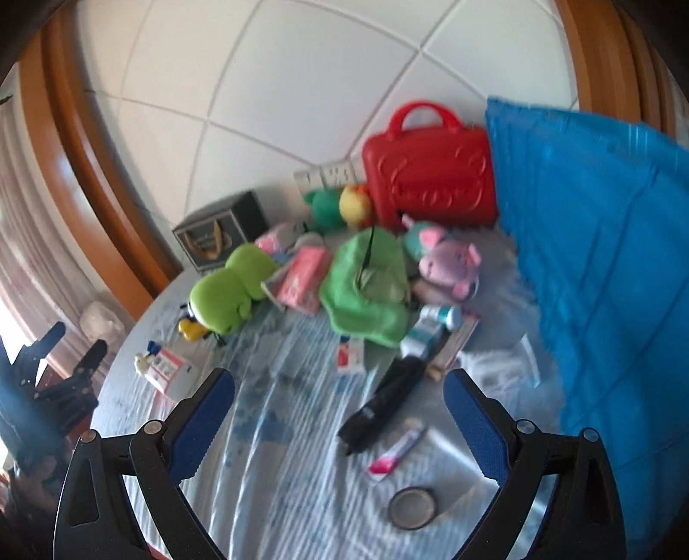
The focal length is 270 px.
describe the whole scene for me A cluttered table with a pale, wrinkled cover stands against a white tiled wall, holding plush toys, a green cap-like item, small boxes, bottles and tubes. A large blue sheet-like surface fills the right side, and curtains hang at the left. Black gripper jaws with blue pads reach in from the bottom.
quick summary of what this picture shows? A robot gripper facing a table covered with soft toys and assorted household items.
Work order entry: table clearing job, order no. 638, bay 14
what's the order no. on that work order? Order no. 638
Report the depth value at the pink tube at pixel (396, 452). The estimated depth of the pink tube at pixel (396, 452) from the camera is 10.6 in.
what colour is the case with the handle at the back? The case is red.
